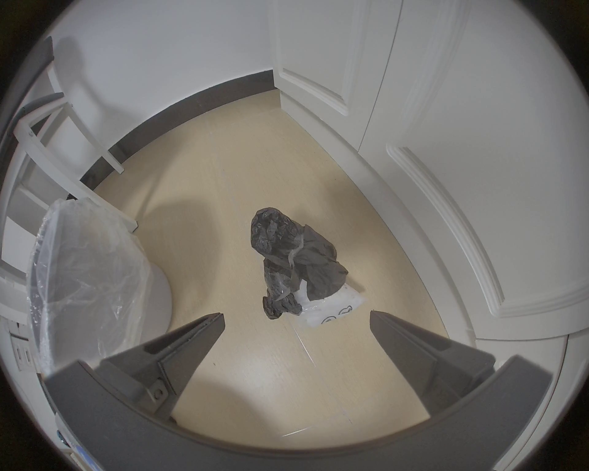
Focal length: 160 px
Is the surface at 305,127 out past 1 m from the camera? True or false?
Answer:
false
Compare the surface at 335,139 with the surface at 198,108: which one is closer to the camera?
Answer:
the surface at 335,139
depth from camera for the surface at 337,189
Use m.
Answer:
~0.342 m
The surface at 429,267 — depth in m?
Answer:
~0.230 m
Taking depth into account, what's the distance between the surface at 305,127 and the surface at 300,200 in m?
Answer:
~0.260 m
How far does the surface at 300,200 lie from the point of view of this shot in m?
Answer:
~0.332 m
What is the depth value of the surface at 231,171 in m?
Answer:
~0.367 m
